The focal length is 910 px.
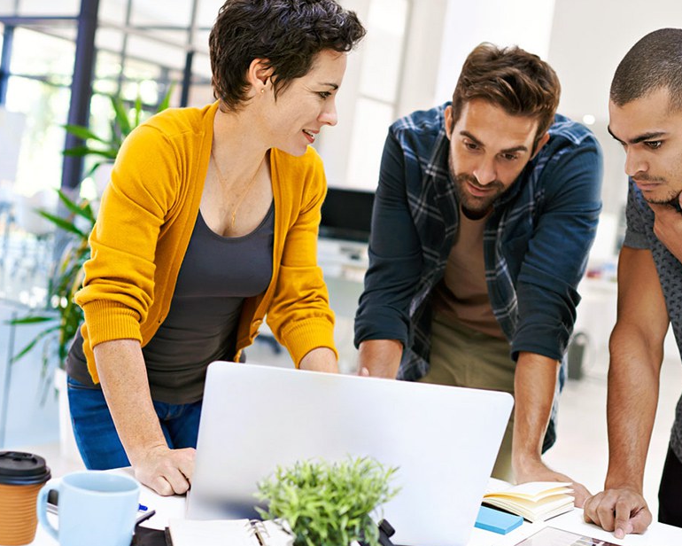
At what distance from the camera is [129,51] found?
7817 mm

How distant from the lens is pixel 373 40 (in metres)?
10.5

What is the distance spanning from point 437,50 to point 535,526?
10122 mm

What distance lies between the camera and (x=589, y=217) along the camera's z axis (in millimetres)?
2019

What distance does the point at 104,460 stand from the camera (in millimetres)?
1744

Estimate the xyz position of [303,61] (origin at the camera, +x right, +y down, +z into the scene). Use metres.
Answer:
(-0.06, -0.36, 1.55)

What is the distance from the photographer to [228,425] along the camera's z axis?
3.68 feet

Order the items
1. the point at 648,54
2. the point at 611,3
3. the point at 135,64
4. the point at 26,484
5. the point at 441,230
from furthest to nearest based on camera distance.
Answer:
the point at 611,3 → the point at 135,64 → the point at 441,230 → the point at 648,54 → the point at 26,484

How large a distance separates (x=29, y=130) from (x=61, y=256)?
3328mm

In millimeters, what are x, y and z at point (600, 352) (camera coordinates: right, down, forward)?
(2673, 818, 9338)

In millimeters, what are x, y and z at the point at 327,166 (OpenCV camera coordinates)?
(-156, -1211, 10349)

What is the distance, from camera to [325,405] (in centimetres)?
112

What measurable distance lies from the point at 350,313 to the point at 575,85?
5849 millimetres

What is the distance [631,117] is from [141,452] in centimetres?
100

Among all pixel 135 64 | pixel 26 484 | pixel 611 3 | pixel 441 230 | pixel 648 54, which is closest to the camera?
pixel 26 484

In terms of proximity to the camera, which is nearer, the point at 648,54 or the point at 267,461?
the point at 267,461

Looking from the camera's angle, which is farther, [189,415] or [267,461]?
[189,415]

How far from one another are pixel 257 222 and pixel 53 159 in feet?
19.6

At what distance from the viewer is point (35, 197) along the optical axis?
5874 millimetres

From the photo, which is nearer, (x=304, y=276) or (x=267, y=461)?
(x=267, y=461)

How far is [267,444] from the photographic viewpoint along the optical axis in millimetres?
1131

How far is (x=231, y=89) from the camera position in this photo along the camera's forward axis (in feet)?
5.19

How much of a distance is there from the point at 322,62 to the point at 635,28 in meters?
9.29
